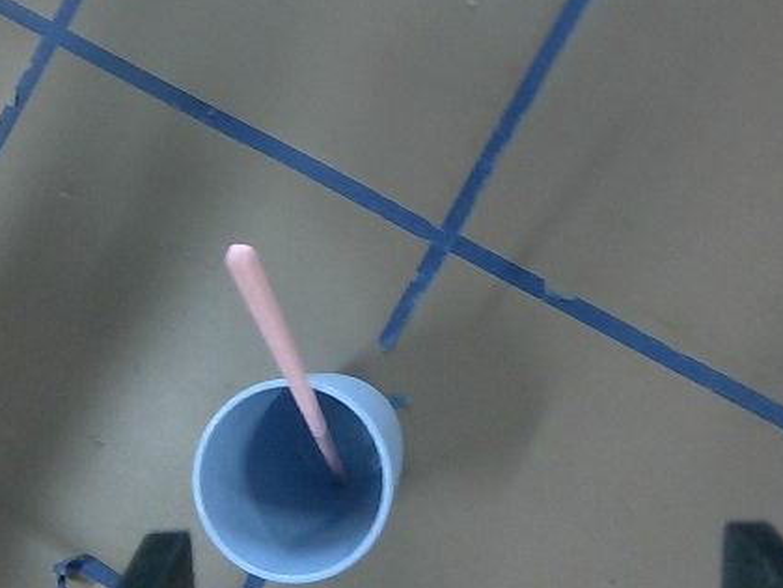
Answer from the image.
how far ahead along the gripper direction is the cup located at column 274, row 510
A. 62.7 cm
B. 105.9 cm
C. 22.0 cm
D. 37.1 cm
C.
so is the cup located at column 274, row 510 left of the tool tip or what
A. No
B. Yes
B.
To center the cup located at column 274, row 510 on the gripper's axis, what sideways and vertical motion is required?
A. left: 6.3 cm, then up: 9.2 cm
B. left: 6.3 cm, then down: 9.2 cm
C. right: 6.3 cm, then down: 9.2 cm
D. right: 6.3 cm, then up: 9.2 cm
B.
